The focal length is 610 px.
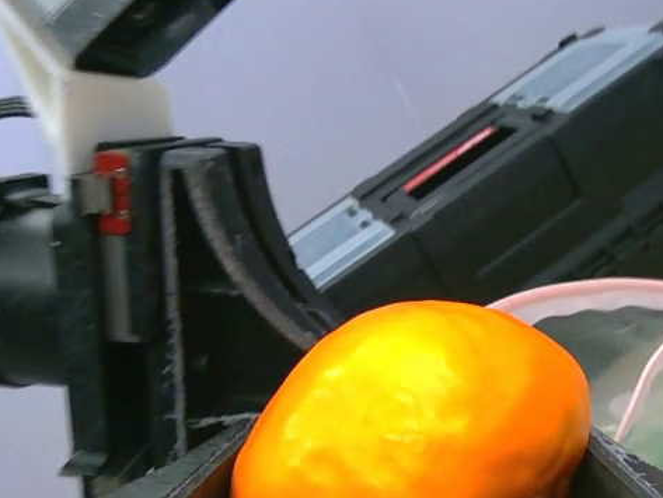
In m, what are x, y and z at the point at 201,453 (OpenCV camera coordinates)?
(-0.023, 0.037, 0.111)

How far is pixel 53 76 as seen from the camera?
15.3 cm

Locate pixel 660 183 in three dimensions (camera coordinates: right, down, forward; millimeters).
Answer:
(243, -50, 422)

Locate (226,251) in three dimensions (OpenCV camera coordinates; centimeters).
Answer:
(-2.7, 0.1, 16.7)

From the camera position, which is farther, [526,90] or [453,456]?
[526,90]

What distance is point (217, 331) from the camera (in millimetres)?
181

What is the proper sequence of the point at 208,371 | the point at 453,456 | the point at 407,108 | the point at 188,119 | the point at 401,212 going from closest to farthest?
1. the point at 453,456
2. the point at 208,371
3. the point at 401,212
4. the point at 188,119
5. the point at 407,108

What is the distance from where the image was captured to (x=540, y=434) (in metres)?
0.093

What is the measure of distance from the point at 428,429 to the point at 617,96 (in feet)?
1.303

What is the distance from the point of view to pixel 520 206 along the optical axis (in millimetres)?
413

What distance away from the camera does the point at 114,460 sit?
0.173 metres

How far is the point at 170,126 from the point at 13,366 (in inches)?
3.24

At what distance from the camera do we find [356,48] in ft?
3.003

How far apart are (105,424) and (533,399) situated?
121 millimetres

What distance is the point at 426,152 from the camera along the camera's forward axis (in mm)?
520

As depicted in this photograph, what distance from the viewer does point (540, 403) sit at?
95mm

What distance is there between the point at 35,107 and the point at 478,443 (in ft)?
0.432

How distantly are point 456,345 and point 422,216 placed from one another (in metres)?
0.323

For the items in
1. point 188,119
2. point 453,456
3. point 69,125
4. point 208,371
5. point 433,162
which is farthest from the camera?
point 188,119

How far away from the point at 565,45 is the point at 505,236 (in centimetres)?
24.8

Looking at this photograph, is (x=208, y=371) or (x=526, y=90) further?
(x=526, y=90)

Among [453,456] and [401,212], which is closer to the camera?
[453,456]

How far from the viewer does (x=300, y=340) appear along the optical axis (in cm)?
17.7
